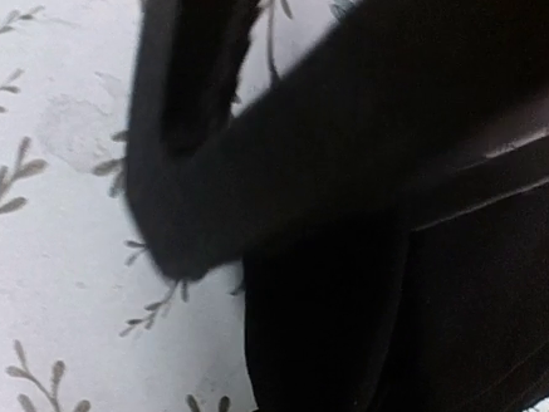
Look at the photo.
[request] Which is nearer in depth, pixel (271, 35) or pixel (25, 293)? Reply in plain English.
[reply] Of pixel (271, 35) and pixel (25, 293), the shallower in depth is pixel (25, 293).
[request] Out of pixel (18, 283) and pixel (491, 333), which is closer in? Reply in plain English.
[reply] Comparing pixel (18, 283) with pixel (491, 333), the nearer to the camera is pixel (18, 283).
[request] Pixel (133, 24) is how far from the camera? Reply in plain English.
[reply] Pixel (133, 24) has a depth from the camera of 9.3 centimetres.
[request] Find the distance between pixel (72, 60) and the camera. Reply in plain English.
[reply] Relative to the camera, pixel (72, 60) sits at a depth of 8.6 centimetres.
